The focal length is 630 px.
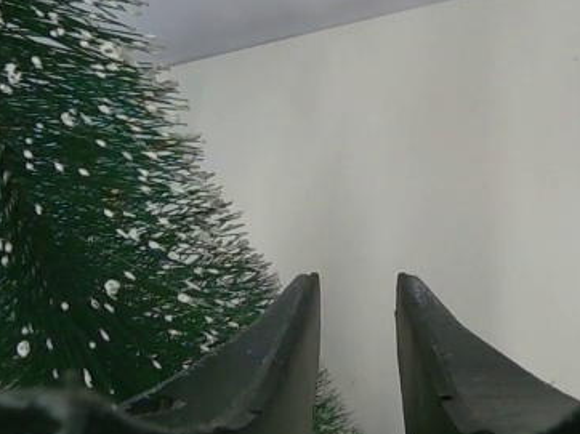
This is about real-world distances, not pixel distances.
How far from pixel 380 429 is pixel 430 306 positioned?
0.30 metres

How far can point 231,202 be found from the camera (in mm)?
562

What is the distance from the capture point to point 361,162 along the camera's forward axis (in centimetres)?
52.8

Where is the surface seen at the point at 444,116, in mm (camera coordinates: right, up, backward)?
(130, 85, -518)

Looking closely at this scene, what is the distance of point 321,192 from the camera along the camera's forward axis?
527 mm

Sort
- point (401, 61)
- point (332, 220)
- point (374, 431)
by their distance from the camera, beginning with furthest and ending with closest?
point (401, 61) → point (332, 220) → point (374, 431)

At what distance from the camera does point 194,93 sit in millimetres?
692

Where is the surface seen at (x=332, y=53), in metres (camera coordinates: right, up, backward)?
(0.044, 0.165, -0.632)

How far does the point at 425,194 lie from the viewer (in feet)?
1.57

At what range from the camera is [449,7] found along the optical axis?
0.60m

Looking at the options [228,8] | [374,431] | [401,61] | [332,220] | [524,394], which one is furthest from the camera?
[228,8]

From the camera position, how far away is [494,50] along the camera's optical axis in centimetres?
53.8

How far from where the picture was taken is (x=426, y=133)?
1.688 feet

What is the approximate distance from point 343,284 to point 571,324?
163mm

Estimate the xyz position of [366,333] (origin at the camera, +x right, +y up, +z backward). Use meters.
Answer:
(0.053, -0.081, -0.432)

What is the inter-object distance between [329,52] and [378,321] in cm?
31.5

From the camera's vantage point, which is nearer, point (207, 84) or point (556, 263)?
point (556, 263)

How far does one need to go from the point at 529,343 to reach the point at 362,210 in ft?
0.56

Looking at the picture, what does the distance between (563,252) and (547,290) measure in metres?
0.03

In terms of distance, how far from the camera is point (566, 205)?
0.42 meters

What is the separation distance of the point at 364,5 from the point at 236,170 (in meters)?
0.22

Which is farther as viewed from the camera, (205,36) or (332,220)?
(205,36)

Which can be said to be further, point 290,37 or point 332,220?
point 290,37
